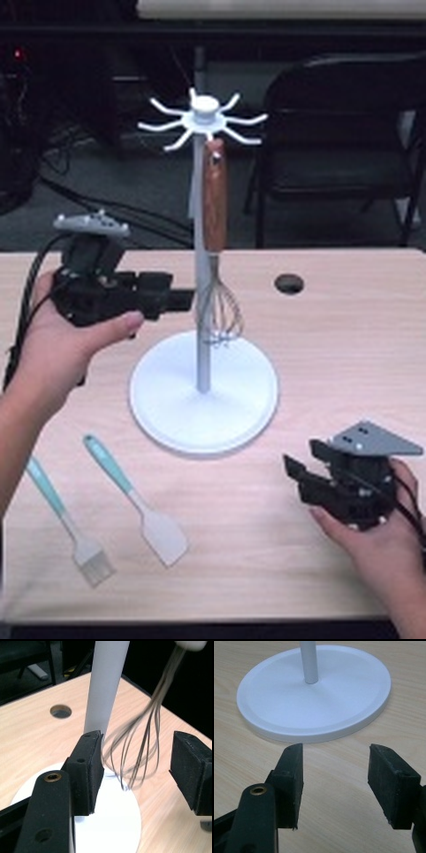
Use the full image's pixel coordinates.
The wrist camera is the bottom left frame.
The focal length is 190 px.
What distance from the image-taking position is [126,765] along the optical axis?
40.4 centimetres

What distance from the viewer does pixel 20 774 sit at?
352 millimetres

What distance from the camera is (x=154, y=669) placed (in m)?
1.301

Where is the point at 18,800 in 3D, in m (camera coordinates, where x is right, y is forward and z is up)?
(-0.136, 0.313, -0.084)

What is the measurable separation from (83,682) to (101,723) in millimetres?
450

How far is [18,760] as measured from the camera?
368mm

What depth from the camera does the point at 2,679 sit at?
4.742ft

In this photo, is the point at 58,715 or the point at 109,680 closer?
the point at 109,680

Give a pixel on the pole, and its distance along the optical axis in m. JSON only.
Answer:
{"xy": [105, 685], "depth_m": 0.125}

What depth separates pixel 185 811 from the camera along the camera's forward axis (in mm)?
362

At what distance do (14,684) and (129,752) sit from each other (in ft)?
4.307

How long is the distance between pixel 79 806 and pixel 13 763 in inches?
12.55

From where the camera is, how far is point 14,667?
973mm

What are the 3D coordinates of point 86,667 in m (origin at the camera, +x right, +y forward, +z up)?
(-0.158, 1.653, 0.681)

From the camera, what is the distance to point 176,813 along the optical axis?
356mm

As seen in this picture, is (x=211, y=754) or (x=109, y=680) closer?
(x=211, y=754)

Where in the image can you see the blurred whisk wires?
[140,743]

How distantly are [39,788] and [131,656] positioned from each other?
1.501 meters

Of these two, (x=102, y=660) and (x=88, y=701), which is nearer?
(x=102, y=660)
